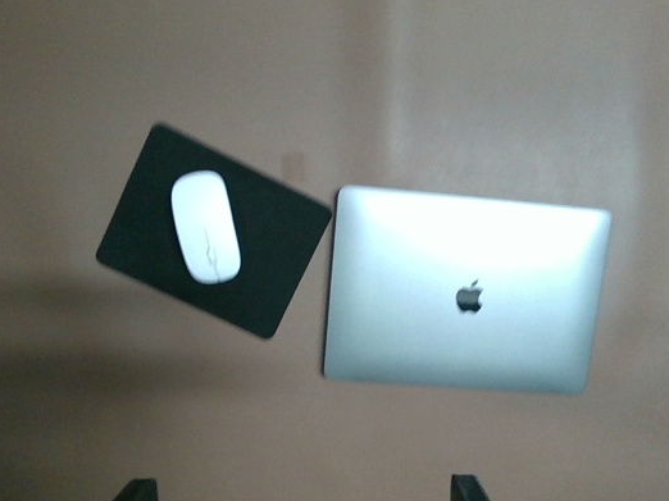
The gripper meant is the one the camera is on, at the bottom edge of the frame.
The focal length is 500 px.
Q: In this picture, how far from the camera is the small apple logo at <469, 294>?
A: 54 cm.
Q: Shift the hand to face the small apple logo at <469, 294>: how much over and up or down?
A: Right by 15 cm, up by 4 cm.
